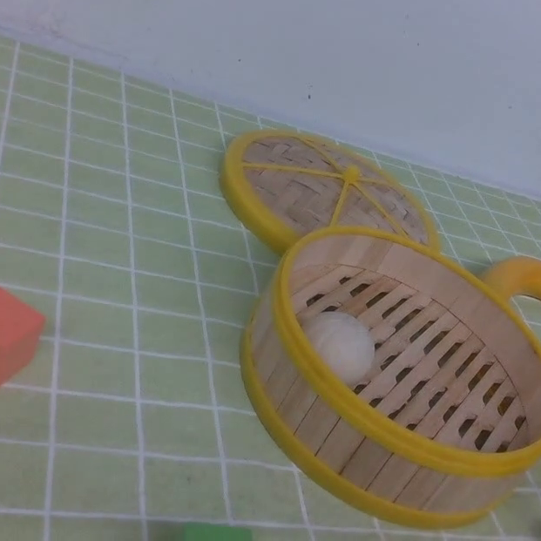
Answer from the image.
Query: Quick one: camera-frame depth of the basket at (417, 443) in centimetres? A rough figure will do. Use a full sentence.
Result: The camera sees the basket at (417, 443) at a depth of 46 cm.
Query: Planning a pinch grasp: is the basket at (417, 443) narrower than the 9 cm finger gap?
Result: nope
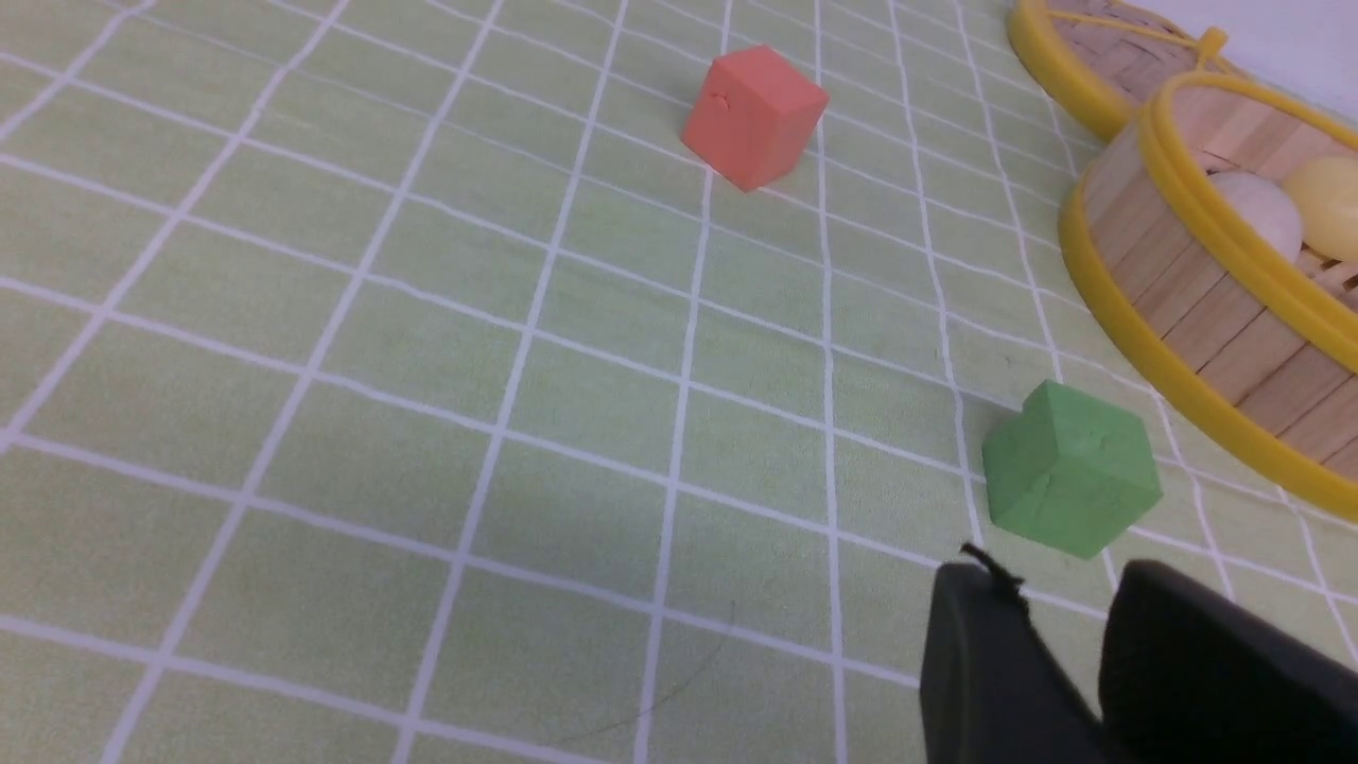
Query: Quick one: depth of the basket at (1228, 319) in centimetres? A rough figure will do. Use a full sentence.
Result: The camera sees the basket at (1228, 319) at a depth of 36 cm.
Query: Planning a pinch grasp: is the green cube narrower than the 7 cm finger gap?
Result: yep
